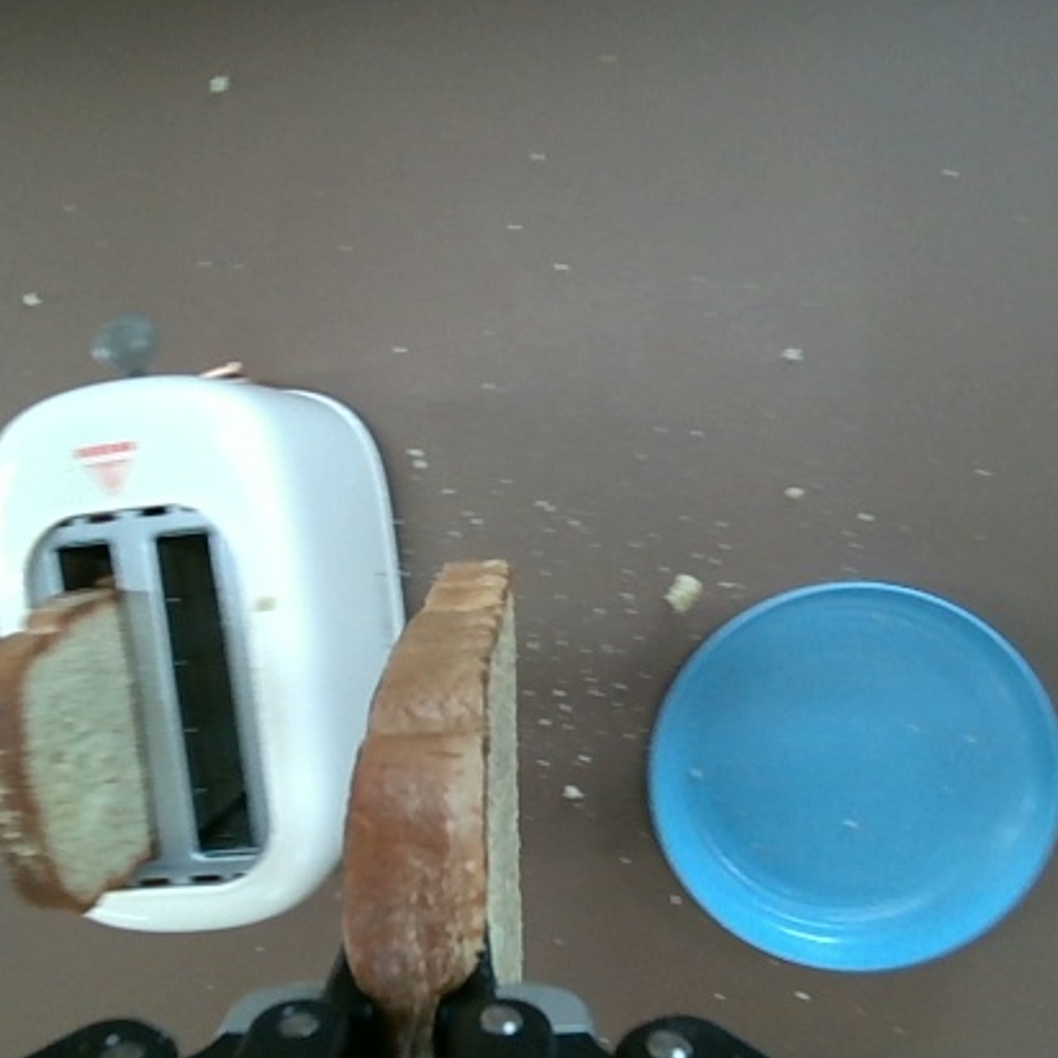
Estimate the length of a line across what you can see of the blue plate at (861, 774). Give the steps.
Actual span ~ 19.5 cm
Opposite edges: (857, 584), (857, 969)
Apparent span = 969 - 584 = 385 px
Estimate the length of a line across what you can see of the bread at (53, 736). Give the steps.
Actual span ~ 10.6 cm
Opposite edges: (36, 606), (76, 909)
Apparent span = sqrt((76 - 36)**2 + (909 - 606)**2) = 306 px
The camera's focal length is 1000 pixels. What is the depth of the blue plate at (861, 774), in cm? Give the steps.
Distance from the camera = focal length * actual span / apparent span = 1000 * 19.5 / 385 = 50.6 cm
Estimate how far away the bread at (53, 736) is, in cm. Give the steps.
Distance from the camera = focal length * actual span / apparent span = 1000 * 10.6 / 306 = 34.6 cm
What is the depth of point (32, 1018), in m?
0.591
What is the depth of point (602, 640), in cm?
52.4
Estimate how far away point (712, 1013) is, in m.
0.536
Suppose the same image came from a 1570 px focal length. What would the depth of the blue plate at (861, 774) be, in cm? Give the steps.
Distance from the camera = focal length * actual span / apparent span = 1570 * 19.5 / 385 = 79.5 cm
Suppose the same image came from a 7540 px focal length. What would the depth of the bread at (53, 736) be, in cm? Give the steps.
Distance from the camera = focal length * actual span / apparent span = 7540 * 10.6 / 306 = 261.2 cm
